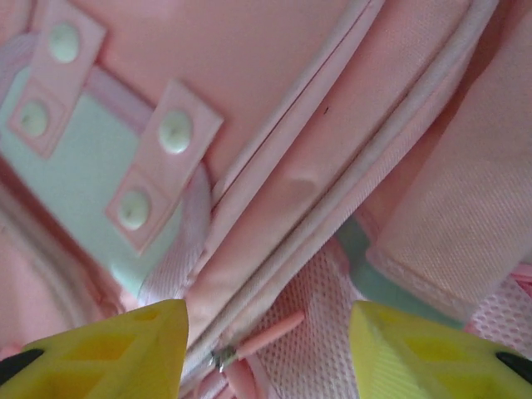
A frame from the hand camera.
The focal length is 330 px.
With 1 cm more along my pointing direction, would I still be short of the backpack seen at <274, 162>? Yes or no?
yes
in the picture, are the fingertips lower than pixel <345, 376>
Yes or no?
no
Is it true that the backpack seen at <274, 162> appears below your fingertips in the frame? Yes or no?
no
